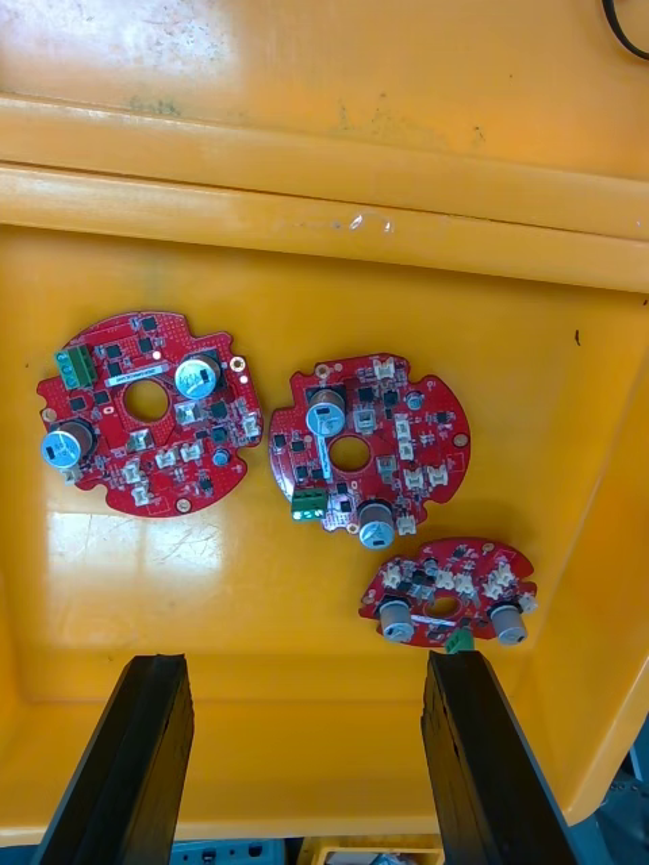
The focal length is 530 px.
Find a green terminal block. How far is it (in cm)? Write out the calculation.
Location: (77, 365)
Edges: (70, 349), (82, 386)
Apparent size = √((82 - 70)² + (386 - 349)²) = 39 px
True size ≈ 1.6 cm
Distance = focal length · true size / apparent size = 530 · 1.6 / 39 = 21.7 cm
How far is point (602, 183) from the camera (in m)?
0.151
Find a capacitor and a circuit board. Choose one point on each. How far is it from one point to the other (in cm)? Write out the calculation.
Capacitor: at (199, 376), depth ≈ 21.0 cm
Circuit board: at (210, 400), depth ≈ 22.8 cm
Difference across the image ≈ 0.9 cm
Depth difference = 22.8 - 21.0 = 1.8 cm
Total distance = √(difference across the image² + depth difference²) = √(0.9² + 1.8²) = 2.0 cm
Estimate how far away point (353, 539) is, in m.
0.277
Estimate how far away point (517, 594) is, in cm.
28.6
